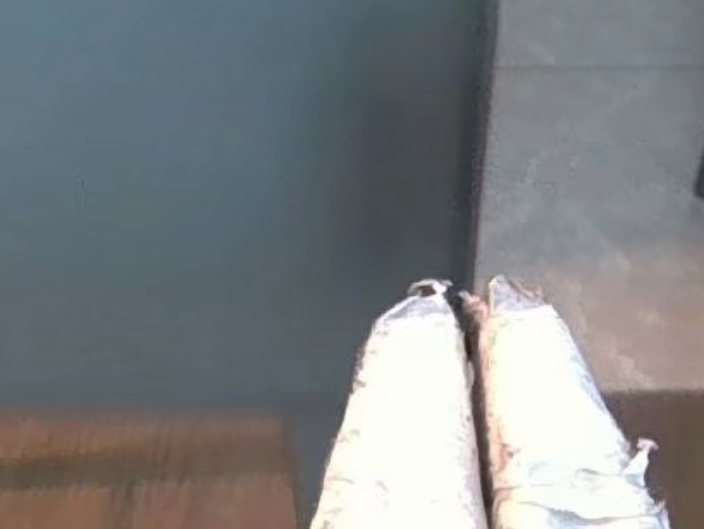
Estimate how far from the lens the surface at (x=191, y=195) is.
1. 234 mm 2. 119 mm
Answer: 1. 234 mm
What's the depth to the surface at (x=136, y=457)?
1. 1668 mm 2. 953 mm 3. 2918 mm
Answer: 2. 953 mm
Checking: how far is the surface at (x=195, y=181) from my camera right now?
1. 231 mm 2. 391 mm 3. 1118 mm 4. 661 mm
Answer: 1. 231 mm
